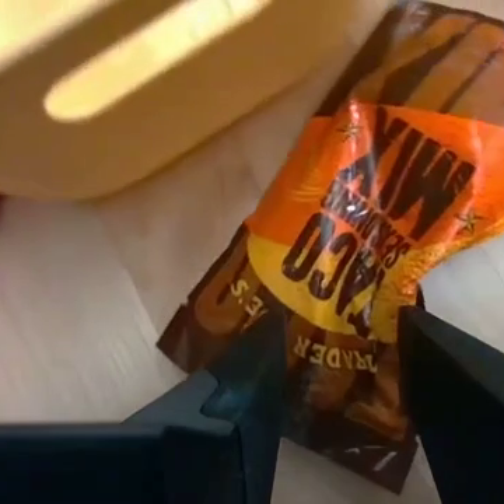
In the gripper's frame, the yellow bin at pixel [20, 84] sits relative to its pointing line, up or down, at six centimetres up.
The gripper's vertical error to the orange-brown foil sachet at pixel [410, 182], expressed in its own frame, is three centimetres up.
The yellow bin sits seven centimetres from the camera.
